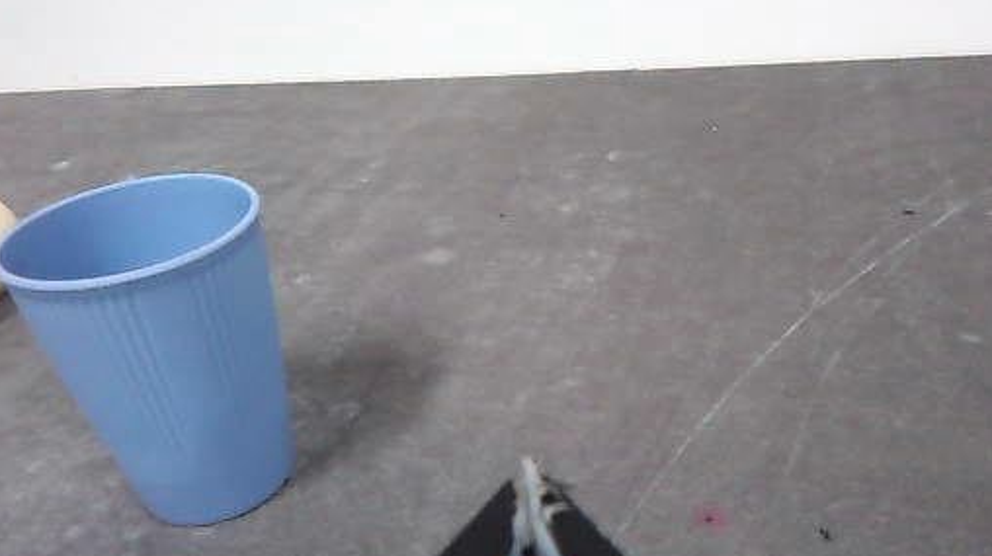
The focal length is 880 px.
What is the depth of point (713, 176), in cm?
53.0
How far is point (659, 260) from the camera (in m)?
0.449
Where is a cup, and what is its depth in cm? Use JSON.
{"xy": [155, 344], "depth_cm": 26.6}
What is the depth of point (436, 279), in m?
0.458
